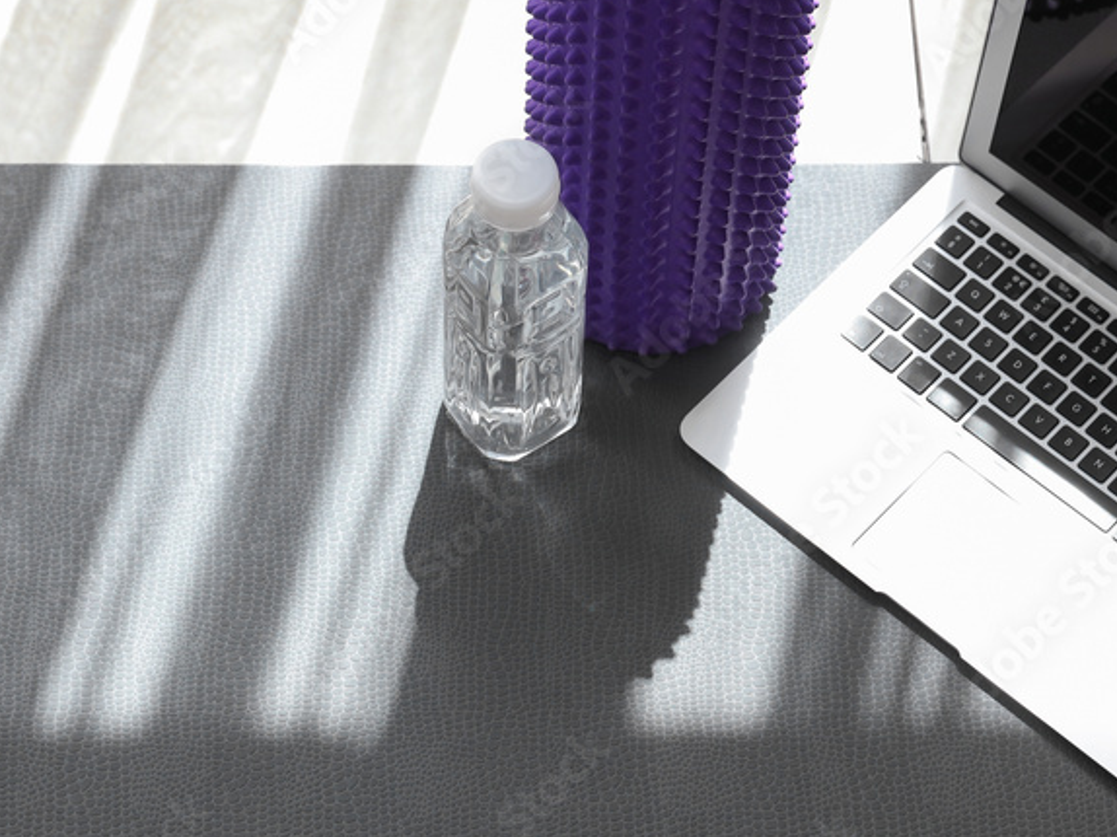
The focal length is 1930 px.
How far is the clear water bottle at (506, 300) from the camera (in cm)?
110.6
